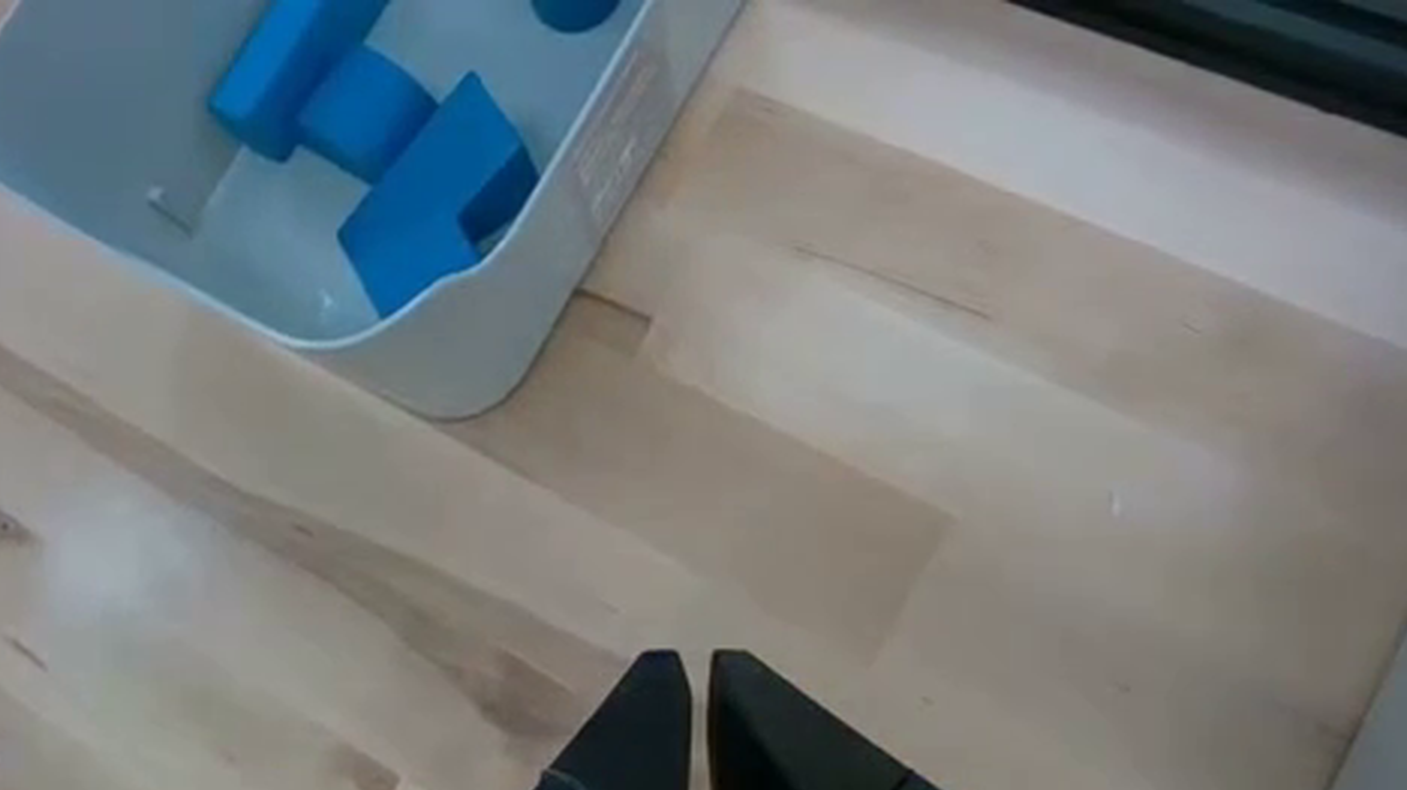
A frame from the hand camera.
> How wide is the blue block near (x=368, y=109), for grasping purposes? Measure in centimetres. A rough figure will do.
Something like 3 cm.
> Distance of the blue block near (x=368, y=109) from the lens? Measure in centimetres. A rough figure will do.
That's 28 cm.
